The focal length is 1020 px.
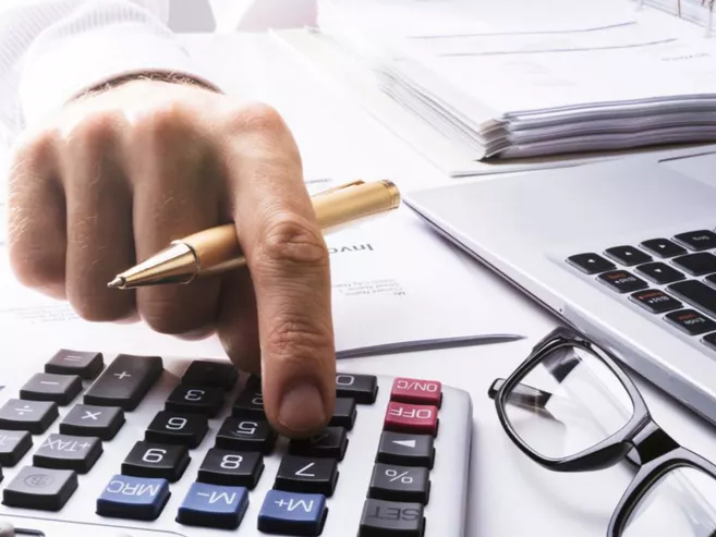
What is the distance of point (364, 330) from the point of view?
1.35ft

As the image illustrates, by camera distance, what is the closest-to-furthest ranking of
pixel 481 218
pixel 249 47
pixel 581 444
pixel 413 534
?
pixel 413 534 < pixel 581 444 < pixel 481 218 < pixel 249 47

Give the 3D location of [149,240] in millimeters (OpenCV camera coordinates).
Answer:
(-80, -11, 398)

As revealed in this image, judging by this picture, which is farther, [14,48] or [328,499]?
[14,48]

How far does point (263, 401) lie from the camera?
1.06 feet

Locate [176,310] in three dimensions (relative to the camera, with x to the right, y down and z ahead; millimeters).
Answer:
(-68, 16, 387)

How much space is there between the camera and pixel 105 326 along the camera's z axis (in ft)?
1.38

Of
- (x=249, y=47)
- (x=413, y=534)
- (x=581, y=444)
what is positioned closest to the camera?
(x=413, y=534)

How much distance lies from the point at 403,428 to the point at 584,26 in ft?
1.79

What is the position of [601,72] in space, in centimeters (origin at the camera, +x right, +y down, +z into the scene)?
(16, -13, 66)

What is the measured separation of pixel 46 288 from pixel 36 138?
61mm

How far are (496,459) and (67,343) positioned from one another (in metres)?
0.18

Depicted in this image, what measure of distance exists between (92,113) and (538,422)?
8.4 inches

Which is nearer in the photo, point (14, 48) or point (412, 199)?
point (412, 199)

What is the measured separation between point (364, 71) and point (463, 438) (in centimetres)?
50

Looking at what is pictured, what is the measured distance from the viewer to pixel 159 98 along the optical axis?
1.41ft

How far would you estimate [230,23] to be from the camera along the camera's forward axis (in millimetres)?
1046

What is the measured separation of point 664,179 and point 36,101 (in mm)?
334

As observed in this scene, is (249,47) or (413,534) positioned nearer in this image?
(413,534)

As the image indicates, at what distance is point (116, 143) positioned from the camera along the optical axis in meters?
0.41

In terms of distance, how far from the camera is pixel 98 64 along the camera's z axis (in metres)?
0.52

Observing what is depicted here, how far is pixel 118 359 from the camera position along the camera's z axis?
1.14 ft

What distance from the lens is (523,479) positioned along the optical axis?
1.05 feet
